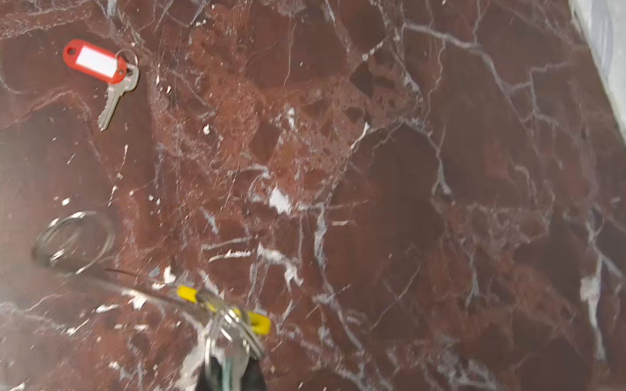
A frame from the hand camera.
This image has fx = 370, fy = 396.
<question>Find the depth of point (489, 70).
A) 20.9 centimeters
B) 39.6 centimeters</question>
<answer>B</answer>
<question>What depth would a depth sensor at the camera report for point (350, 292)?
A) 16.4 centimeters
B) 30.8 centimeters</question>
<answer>B</answer>
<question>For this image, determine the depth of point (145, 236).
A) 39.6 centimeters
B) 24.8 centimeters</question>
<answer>B</answer>
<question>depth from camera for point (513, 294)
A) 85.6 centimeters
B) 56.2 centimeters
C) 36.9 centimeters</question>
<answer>C</answer>
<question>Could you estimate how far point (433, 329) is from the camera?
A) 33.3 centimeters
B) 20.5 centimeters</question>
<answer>A</answer>
